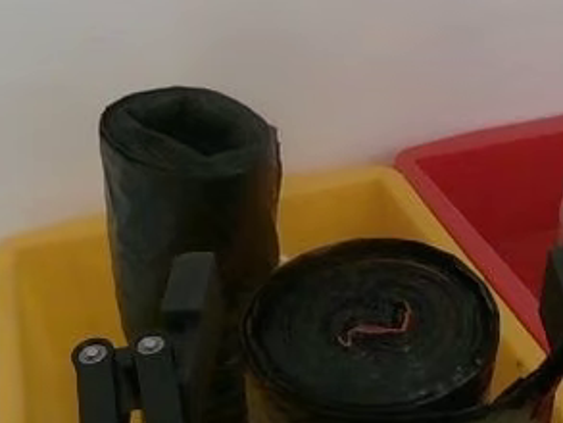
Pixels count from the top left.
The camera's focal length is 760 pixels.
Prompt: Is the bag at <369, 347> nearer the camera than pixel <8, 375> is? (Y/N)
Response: Y

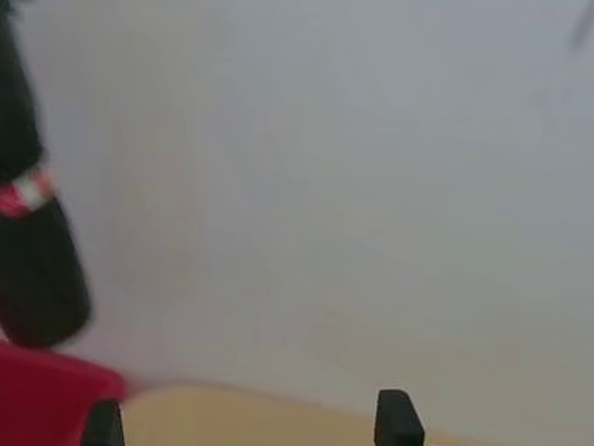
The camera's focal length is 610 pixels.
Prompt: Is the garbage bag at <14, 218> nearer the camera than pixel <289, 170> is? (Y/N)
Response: Y

